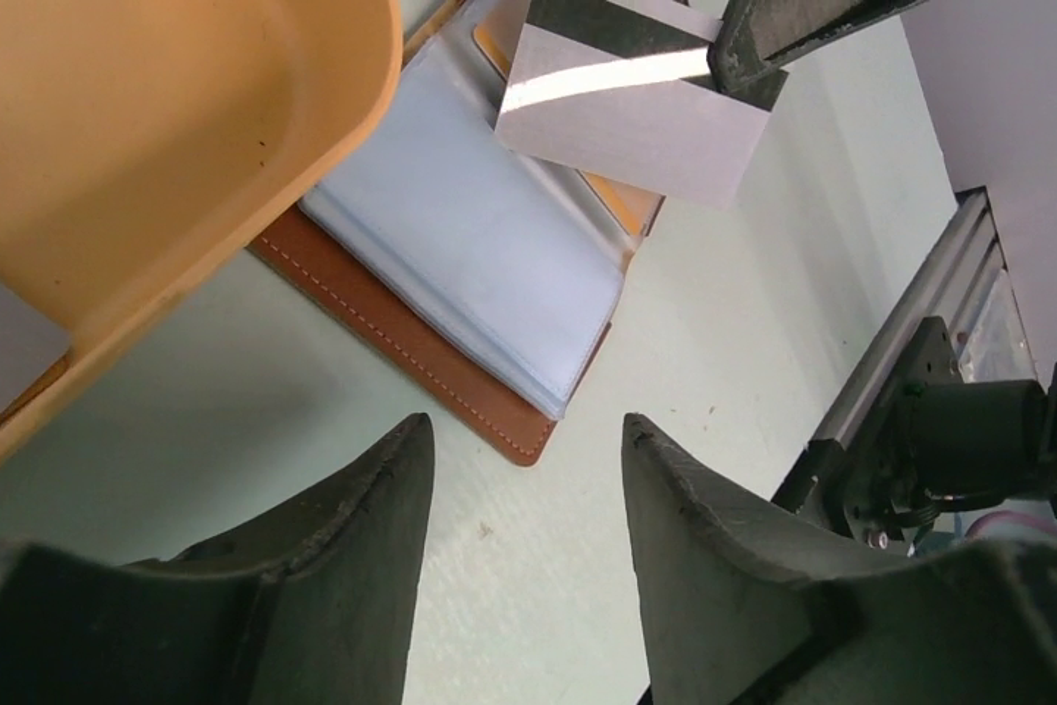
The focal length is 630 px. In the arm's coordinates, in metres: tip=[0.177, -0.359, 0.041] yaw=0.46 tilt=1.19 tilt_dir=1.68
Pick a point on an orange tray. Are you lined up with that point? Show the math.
Orange tray: pixel (129, 125)
Where the gripper would land if it went straight down: (446, 436)
Gap right in the picture ≈ -0.083 m
Gap up in the picture ≈ 0.062 m
Picture right, in the arm's axes = (cos(yaw), sin(yaw)) = (cos(0.46), sin(0.46)) = (0.896, 0.444)
Picture up, in the arm's axes = (-sin(yaw), cos(yaw)) = (-0.444, 0.896)
Move = gap right × picture right + gap up × picture up = -0.083 × (0.896, 0.444) + 0.062 × (-0.444, 0.896) = (-0.102, 0.019) m
Target = tip + move = (0.177, -0.359) + (-0.102, 0.019) = (0.075, -0.340) m
Distance to move = √((-0.102)² + 0.019²) = 0.104 m
Lined up (within 0.02 m)? 0.104 ≥ 0.02, so no
